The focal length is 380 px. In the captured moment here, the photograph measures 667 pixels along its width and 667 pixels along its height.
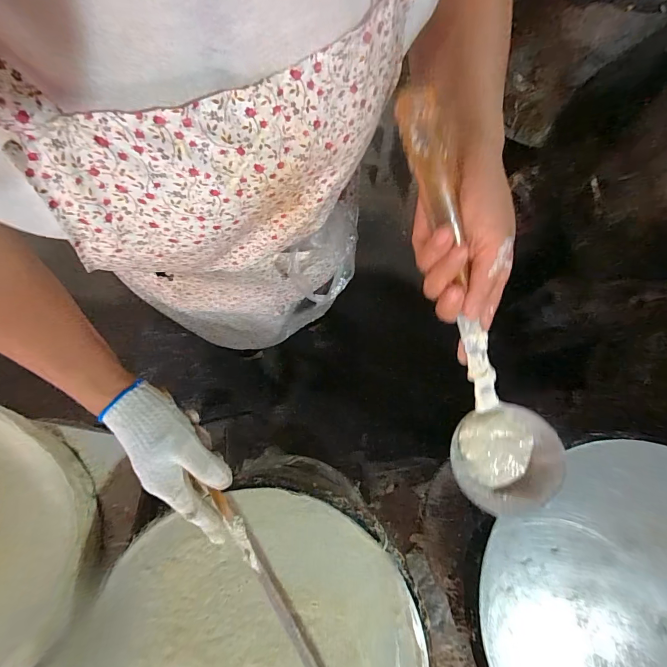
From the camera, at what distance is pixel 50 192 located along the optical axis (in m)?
0.196

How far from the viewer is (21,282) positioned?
33.7 centimetres

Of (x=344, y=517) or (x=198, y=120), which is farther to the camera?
(x=344, y=517)

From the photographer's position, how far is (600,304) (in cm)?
87.7

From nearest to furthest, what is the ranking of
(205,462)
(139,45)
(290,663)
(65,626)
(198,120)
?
(139,45) → (198,120) → (205,462) → (290,663) → (65,626)

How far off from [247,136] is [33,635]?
0.676 metres

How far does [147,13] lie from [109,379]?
0.295 m

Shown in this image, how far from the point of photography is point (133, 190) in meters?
0.215

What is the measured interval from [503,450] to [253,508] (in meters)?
0.286

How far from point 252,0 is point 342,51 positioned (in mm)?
54

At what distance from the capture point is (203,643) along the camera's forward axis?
0.412m

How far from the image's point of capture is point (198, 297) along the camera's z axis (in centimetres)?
50.9

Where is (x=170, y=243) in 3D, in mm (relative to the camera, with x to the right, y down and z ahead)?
(-114, -62, 262)

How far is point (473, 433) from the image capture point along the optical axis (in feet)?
1.189

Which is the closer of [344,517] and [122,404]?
[122,404]

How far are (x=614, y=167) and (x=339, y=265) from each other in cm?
81.8

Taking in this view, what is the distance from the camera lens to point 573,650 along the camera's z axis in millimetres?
419

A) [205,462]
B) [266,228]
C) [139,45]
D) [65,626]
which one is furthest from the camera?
[65,626]

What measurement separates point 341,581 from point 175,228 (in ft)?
1.351

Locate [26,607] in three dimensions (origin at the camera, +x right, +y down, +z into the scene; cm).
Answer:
(-41.8, 37.3, 51.1)

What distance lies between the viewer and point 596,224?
34.41 inches

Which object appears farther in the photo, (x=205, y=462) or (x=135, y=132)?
(x=205, y=462)

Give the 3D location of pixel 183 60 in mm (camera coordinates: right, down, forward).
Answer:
(-75, -137, 189)
